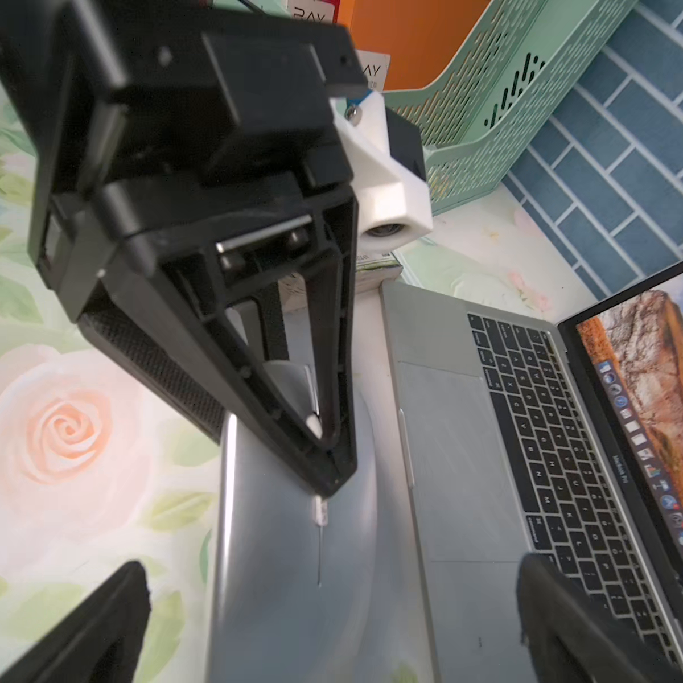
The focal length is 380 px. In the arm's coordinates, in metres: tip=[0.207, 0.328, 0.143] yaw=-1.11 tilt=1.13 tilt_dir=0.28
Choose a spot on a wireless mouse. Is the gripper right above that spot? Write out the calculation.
Wireless mouse: at (292, 562)
Where the gripper would land: (299, 583)
Error right in the picture ≈ -0.003 m
Error up in the picture ≈ 0.005 m
Picture right, in the arm's axes = (cos(yaw), sin(yaw)) = (cos(-1.11), sin(-1.11)) = (0.445, -0.896)
Picture up, in the arm's axes = (-sin(yaw), cos(yaw)) = (0.896, 0.445)
Move = error right × picture right + error up × picture up = -0.003 × (0.445, -0.896) + 0.005 × (0.896, 0.445) = (0.003, 0.005) m
Goal = tip + move = (0.207, 0.328) + (0.003, 0.005) = (0.210, 0.333) m
Distance to move = √(0.003² + 0.005²) = 0.006 m
Lined up (within 0.02 m)? 0.006 < 0.02, so yes
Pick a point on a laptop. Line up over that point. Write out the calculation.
Laptop: at (450, 415)
Where the gripper would land: (299, 583)
Error right in the picture ≈ 0.154 m
Error up in the picture ≈ 0.131 m
Picture right, in the arm's axes = (cos(yaw), sin(yaw)) = (cos(-1.11), sin(-1.11)) = (0.445, -0.896)
Picture up, in the arm's axes = (-sin(yaw), cos(yaw)) = (0.896, 0.445)
Move = error right × picture right + error up × picture up = 0.154 × (0.445, -0.896) + 0.131 × (0.896, 0.445) = (0.186, -0.080) m
Goal = tip + move = (0.207, 0.328) + (0.186, -0.080) = (0.393, 0.248) m
Distance to move = √(0.186² + (-0.080)²) = 0.202 m
Lined up before the move (within 0.02 m)? 0.202 ≥ 0.02, so no
